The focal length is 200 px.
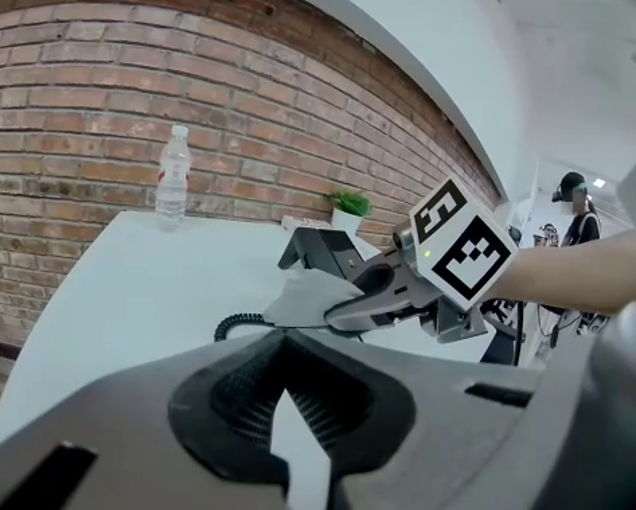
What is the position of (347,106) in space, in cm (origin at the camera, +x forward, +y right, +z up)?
(59.3, 11.8, 49.6)

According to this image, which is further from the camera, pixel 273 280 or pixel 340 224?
pixel 340 224

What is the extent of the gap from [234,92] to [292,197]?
0.360 m

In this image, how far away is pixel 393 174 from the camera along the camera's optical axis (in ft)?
2.819

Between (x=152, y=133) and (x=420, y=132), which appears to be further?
(x=420, y=132)

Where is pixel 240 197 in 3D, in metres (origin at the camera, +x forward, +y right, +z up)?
(0.547, -0.226, 0.169)

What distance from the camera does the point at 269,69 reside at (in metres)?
0.412

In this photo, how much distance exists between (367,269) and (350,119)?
0.611m

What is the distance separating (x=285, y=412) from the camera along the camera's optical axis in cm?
16.6

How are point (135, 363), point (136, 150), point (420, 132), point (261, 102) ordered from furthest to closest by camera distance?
point (420, 132)
point (261, 102)
point (136, 150)
point (135, 363)

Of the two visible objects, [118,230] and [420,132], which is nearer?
[118,230]

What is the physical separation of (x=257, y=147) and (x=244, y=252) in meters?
0.312

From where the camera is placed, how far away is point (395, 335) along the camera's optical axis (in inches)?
12.99

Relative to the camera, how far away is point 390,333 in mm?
332

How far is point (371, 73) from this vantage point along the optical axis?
1.881 feet

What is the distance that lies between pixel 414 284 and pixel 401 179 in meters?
0.871

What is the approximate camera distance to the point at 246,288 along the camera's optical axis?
12.33 inches

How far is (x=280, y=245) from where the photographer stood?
1.696 ft

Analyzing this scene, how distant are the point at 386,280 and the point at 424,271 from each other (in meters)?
0.083

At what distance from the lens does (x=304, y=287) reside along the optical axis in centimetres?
23.5

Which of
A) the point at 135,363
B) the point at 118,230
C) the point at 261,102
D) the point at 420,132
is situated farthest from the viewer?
the point at 420,132

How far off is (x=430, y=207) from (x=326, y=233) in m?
0.214

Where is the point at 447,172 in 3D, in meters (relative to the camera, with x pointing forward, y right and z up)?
(1.124, 0.812, 0.479)
